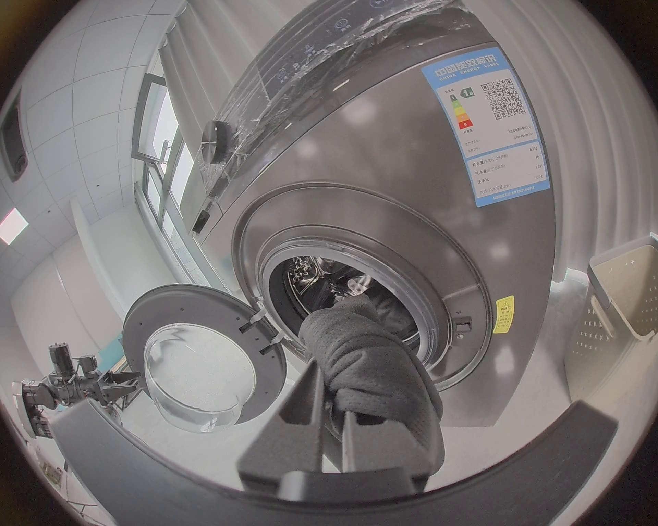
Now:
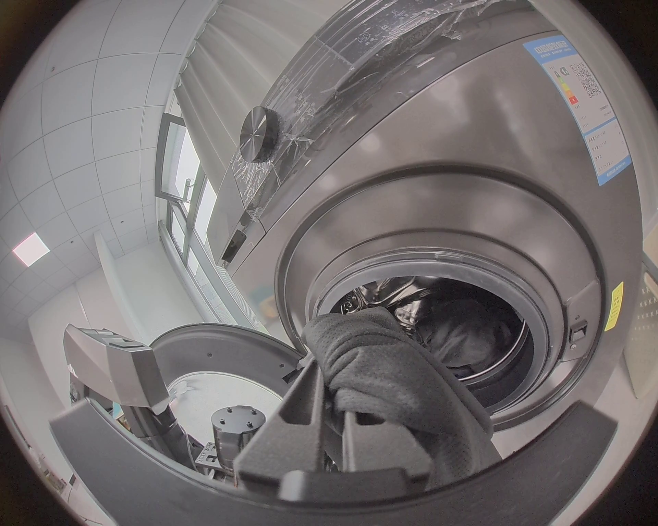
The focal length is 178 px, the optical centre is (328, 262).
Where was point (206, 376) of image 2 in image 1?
[179, 327]
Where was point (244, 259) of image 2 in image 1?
[209, 232]
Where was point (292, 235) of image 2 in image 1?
[240, 218]
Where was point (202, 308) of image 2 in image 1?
[176, 271]
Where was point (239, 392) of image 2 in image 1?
[204, 340]
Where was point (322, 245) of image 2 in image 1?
[261, 227]
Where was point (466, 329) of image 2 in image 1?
[391, 304]
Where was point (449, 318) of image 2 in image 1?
[380, 293]
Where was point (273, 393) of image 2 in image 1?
[232, 342]
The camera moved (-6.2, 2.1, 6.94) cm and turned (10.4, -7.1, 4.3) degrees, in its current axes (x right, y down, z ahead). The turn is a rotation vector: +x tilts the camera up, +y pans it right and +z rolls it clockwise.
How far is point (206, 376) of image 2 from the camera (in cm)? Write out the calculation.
Same point in image 1: (179, 327)
Lens distortion: too large to triangulate
Depth: about 24.4 cm
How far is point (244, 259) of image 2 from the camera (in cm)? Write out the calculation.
Same point in image 1: (209, 232)
Lens distortion: too large to triangulate
Depth: about 28.4 cm
